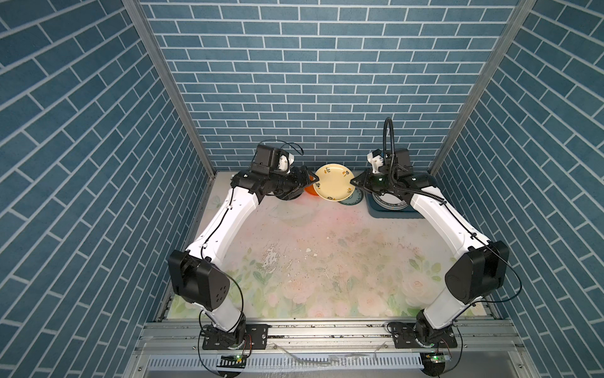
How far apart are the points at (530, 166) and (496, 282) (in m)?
0.453
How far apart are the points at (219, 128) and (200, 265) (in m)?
0.829
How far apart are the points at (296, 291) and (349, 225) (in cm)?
36.2
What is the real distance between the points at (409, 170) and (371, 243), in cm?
43.3
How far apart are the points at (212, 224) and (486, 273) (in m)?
0.583
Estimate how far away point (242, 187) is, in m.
0.547
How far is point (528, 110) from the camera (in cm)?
72.2
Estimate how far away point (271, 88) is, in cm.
93.8
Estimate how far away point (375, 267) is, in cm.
91.1
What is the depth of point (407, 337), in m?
0.746
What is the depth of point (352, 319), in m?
0.809
